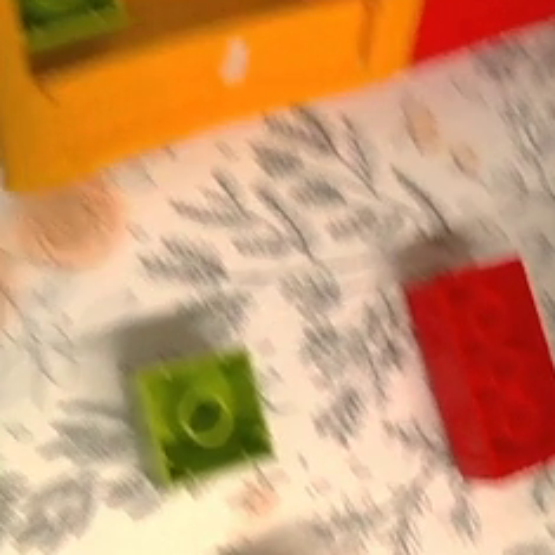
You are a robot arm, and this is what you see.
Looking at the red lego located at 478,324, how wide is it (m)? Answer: 0.037
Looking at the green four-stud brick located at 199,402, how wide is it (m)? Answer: 0.031
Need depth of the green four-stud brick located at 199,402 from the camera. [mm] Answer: 247
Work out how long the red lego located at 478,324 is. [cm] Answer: 6.3
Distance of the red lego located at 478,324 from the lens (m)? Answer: 0.277
